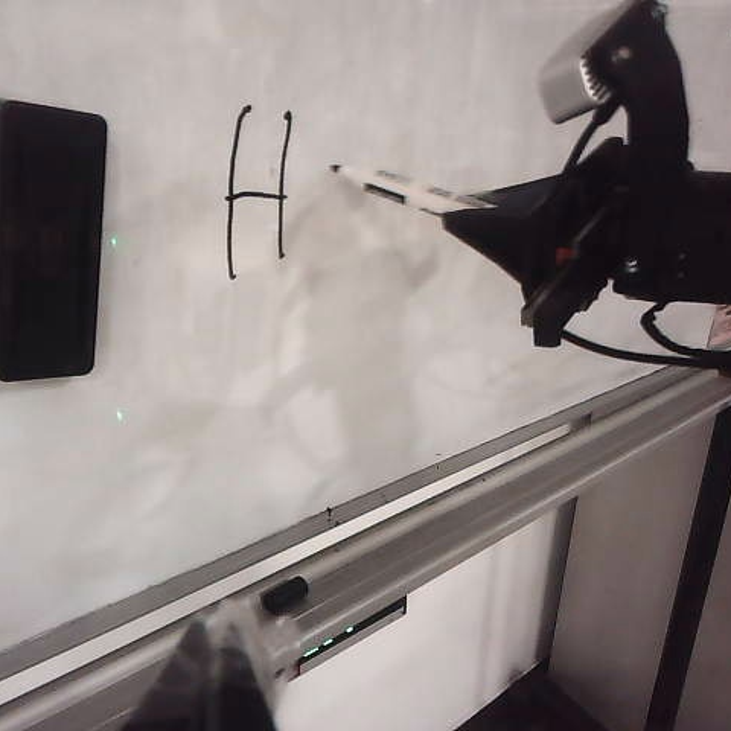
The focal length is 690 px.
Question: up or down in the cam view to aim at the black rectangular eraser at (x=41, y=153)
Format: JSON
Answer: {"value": "up"}

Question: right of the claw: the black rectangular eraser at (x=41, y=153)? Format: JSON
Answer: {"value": false}

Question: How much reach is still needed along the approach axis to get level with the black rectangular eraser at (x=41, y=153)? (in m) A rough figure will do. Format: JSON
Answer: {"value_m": 0.25}

